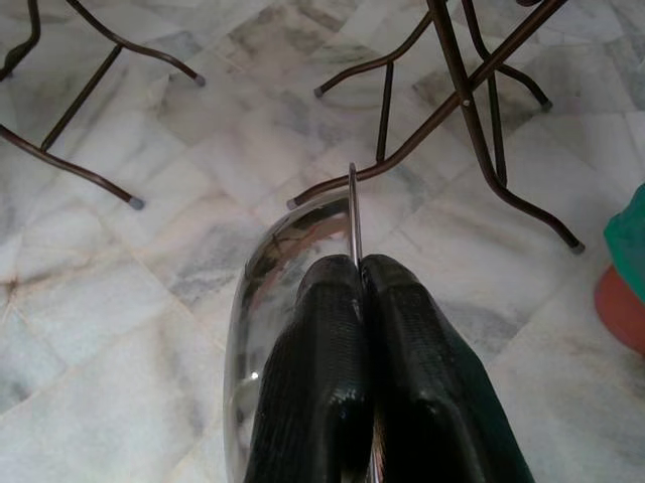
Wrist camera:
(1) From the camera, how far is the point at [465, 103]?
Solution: 64.2 centimetres
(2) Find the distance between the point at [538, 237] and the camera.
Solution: 89.0 centimetres
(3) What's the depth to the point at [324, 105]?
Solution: 115.0 centimetres
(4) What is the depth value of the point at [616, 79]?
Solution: 116.1 centimetres
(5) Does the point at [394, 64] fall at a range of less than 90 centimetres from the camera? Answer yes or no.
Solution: no
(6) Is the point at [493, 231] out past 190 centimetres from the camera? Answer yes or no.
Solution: no
